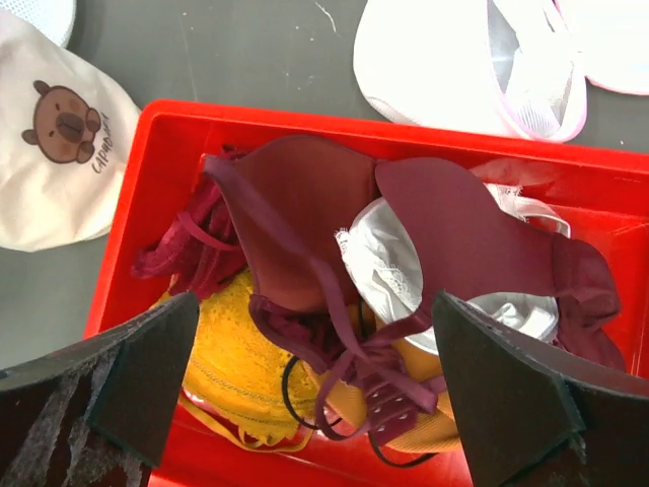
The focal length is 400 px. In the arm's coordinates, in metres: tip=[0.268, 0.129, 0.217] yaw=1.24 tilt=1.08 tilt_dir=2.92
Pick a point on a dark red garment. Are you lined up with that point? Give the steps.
Dark red garment: pixel (300, 188)
Spot straight below the gripper: (359, 312)
Offset right in the image ~ -0.036 m
Offset up in the image ~ 0.085 m
Image right, in the arm's axes = (cos(yaw), sin(yaw)) = (cos(1.24), sin(1.24)) = (0.325, 0.946)
Image up, in the arm's axes = (-sin(yaw), cos(yaw)) = (-0.946, 0.325)
Move = offset right * image right + offset up * image up = -0.036 * (0.325, 0.946) + 0.085 * (-0.946, 0.325) = (-0.092, -0.006) m
Target = tip + move = (0.268, 0.129) + (-0.092, -0.006) = (0.176, 0.123) m
Length of the move = sqrt((-0.092)**2 + (-0.006)**2) = 0.092 m
Lined up (within 0.02 m)? 0.092 >= 0.02, so no
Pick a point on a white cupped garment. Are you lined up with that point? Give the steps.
White cupped garment: pixel (481, 66)
Spot straight below the gripper: (359, 312)
Offset right in the image ~ 0.087 m
Offset up in the image ~ 0.151 m
Image right, in the arm's axes = (cos(yaw), sin(yaw)) = (cos(1.24), sin(1.24)) = (0.325, 0.946)
Image up, in the arm's axes = (-sin(yaw), cos(yaw)) = (-0.946, 0.325)
Move = offset right * image right + offset up * image up = 0.087 * (0.325, 0.946) + 0.151 * (-0.946, 0.325) = (-0.115, 0.131) m
Target = tip + move = (0.268, 0.129) + (-0.115, 0.131) = (0.153, 0.260) m
Length of the move = sqrt((-0.115)**2 + 0.131**2) = 0.174 m
Lined up (within 0.02 m)? 0.174 >= 0.02, so no
